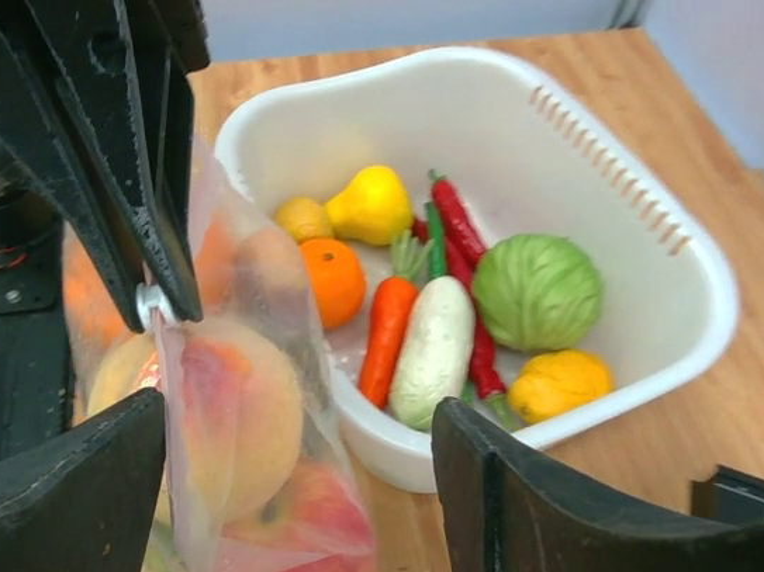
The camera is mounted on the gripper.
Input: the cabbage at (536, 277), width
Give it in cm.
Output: Just about 9.8 cm.
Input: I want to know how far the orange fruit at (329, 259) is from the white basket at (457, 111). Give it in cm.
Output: 19.4 cm
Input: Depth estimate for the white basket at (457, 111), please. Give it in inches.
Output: I'd say 21.6 in.
